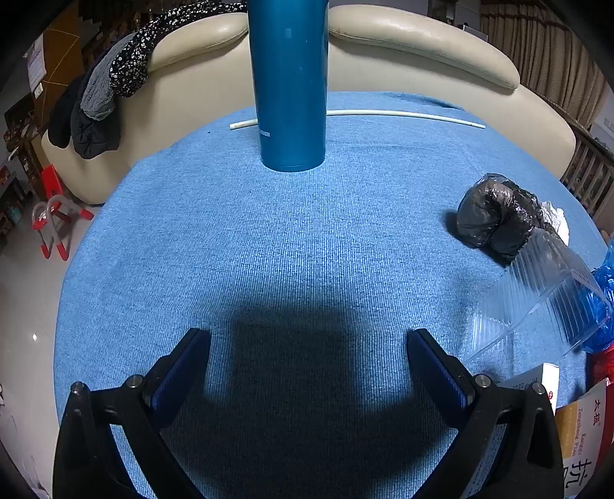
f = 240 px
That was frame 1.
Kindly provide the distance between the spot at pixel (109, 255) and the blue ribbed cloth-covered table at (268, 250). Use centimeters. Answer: 14.0 centimeters
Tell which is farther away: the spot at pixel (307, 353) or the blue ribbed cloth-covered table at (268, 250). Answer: the blue ribbed cloth-covered table at (268, 250)
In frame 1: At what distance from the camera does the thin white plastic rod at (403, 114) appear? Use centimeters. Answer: 32.7 centimeters
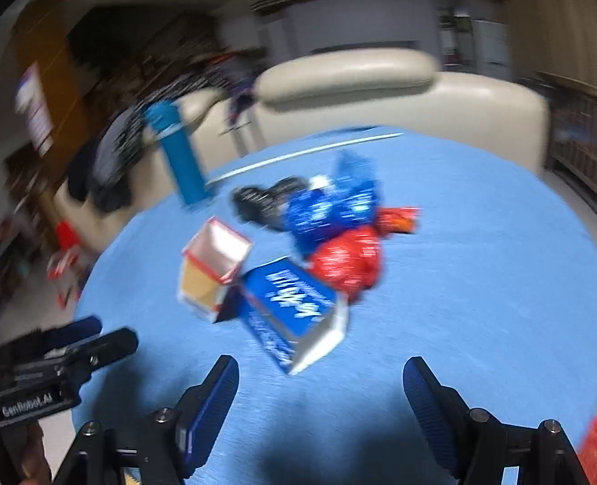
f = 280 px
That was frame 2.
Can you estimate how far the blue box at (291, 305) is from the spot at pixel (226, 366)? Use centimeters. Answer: 10.9 centimeters
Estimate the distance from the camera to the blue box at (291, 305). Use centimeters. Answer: 20.5 centimeters
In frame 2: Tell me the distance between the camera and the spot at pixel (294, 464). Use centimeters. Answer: 13.7 centimeters
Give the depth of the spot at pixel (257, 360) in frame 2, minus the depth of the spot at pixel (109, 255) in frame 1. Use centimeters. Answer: 6.8 centimeters
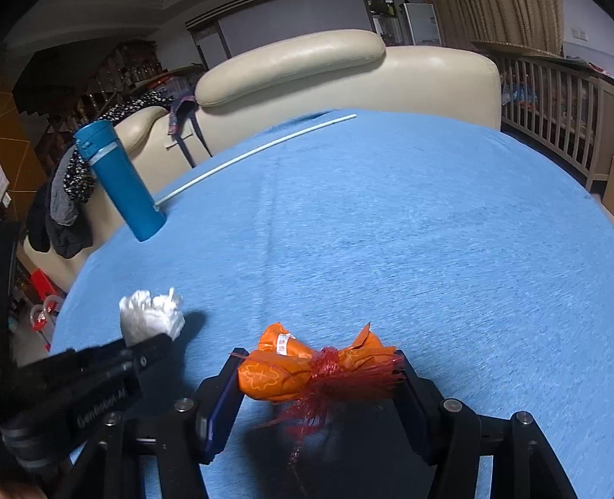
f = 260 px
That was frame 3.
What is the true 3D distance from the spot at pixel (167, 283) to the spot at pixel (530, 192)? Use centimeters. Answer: 43.6 centimeters
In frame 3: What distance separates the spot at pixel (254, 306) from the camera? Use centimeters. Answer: 20.6 centimeters
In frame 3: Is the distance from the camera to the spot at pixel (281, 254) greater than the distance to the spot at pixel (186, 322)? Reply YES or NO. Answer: YES
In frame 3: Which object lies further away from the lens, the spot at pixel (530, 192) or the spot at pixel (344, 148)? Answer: the spot at pixel (344, 148)
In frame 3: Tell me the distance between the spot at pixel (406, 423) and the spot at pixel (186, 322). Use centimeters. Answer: 20.2 centimeters
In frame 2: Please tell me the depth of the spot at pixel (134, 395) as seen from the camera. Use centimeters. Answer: 20.4 centimeters
